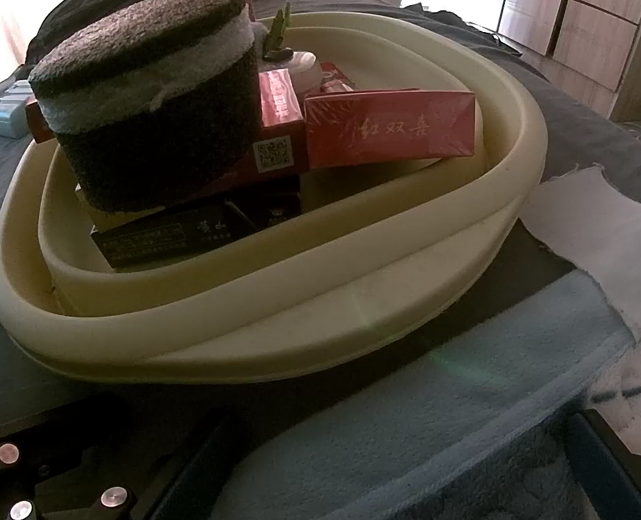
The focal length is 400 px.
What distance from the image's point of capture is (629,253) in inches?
5.90

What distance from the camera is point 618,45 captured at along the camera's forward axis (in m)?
1.040

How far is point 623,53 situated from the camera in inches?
40.66

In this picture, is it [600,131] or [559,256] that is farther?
[600,131]

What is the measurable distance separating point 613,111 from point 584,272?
1.569 metres

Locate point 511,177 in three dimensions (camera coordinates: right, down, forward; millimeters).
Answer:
(67, -31, 132)

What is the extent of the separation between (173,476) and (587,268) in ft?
0.571

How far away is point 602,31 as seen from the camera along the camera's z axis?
3.525ft

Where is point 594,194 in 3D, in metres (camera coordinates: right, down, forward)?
(0.146, -0.040, 0.181)

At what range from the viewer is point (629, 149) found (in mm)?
217

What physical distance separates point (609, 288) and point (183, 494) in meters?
0.173

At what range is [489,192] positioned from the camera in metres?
0.127

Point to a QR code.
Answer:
[273,157]

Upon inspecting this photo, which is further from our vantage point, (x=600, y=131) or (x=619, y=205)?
(x=600, y=131)

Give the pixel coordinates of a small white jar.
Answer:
(305,67)

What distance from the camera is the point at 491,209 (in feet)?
0.413

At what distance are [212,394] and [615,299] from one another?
163mm

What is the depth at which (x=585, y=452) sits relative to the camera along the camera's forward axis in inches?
3.32

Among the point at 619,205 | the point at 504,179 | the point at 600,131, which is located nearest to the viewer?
the point at 504,179
